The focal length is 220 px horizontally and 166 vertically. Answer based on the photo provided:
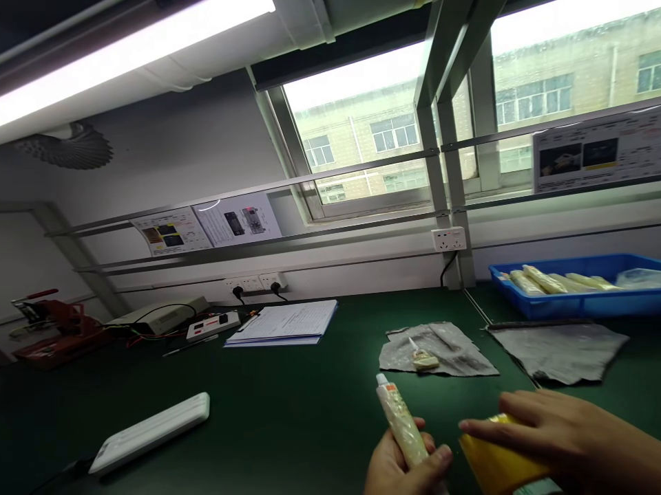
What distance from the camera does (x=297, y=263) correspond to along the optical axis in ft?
2.89

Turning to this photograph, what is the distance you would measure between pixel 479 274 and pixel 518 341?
430 mm

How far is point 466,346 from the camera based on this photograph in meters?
0.40

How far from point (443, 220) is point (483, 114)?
1.430 feet

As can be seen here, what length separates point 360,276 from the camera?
85.0 centimetres

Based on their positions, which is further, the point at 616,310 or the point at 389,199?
the point at 389,199

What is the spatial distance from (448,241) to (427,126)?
408 millimetres

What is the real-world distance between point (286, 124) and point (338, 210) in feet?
1.37

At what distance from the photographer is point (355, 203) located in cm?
79.9

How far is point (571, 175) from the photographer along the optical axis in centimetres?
46.4

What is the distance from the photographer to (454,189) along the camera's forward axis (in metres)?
0.58

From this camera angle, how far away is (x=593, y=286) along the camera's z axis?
434 millimetres

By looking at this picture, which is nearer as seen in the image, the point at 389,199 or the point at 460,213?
the point at 460,213

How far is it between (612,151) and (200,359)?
212.8 centimetres

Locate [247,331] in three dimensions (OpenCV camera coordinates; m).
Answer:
(-0.255, 0.353, 0.724)

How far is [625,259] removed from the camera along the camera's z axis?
488mm

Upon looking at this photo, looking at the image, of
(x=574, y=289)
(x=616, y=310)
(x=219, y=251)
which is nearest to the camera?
(x=616, y=310)

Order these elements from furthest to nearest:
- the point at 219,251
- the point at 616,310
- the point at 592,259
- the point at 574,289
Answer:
1. the point at 219,251
2. the point at 592,259
3. the point at 574,289
4. the point at 616,310

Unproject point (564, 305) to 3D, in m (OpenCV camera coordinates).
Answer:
(0.511, 0.167, 0.398)

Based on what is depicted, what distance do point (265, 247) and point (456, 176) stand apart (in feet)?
2.33

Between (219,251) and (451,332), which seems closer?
(451,332)

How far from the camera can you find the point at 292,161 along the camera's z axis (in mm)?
805

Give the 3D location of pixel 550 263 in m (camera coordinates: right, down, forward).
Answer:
(0.681, 0.066, 0.573)
